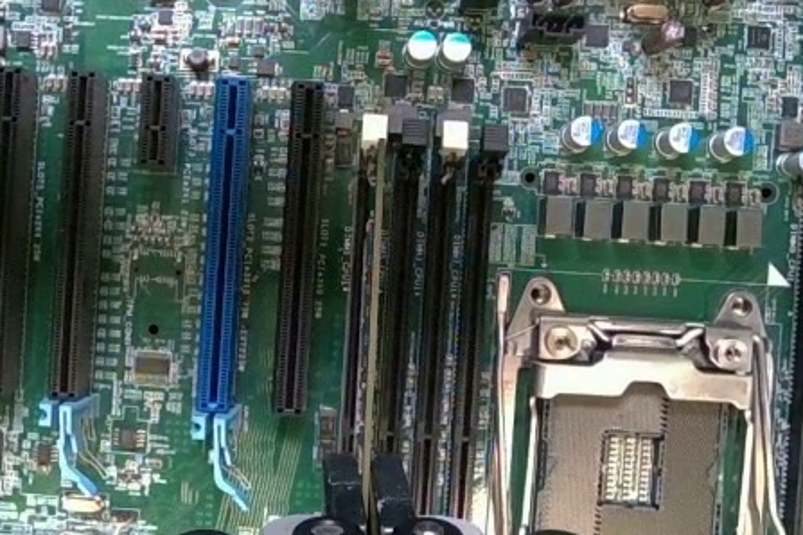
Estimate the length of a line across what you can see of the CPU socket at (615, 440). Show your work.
True size: about 7.4 cm
Edge pixels: (500, 433), (770, 450)
Apparent size = sqrt((770 - 500)^2 + (450 - 433)^2) = 271 px
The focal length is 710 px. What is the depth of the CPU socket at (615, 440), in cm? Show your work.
Depth = focal length * true size / apparent size = 710 * 7.4 / 271 = 19.4 cm
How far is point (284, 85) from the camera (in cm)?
19.8
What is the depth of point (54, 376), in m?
0.190
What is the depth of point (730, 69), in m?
0.195
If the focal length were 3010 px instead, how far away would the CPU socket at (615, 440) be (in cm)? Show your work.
Depth = focal length * true size / apparent size = 3010 * 7.4 / 271 = 82.2 cm
